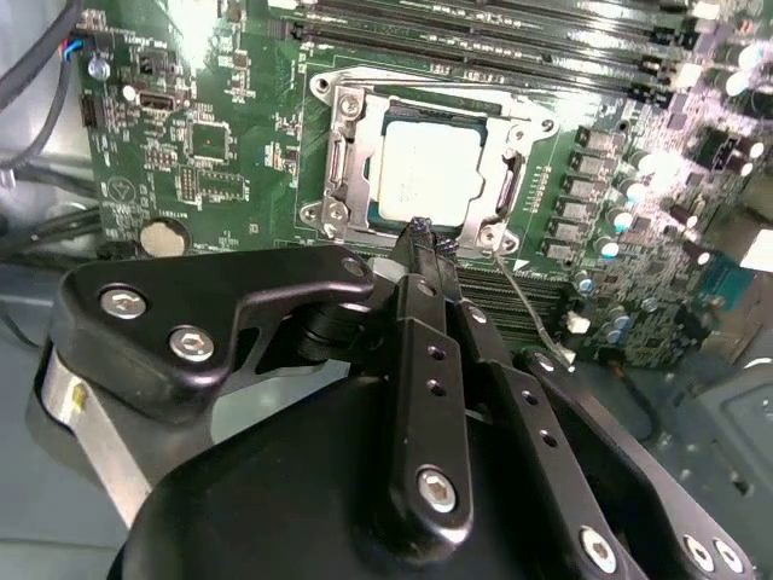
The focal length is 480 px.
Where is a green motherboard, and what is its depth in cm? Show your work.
Location: (208, 114)
Edges: (98, 183), (747, 183)
Apparent size = 747 − 98 = 649 px
Physical size ≈ 28.8 cm
Distance = focal length × physical size ÷ apparent size = 480 × 28.8 ÷ 649 = 21.3 cm
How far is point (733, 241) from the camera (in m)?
0.21
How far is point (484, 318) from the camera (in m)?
0.12
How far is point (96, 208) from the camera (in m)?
0.23
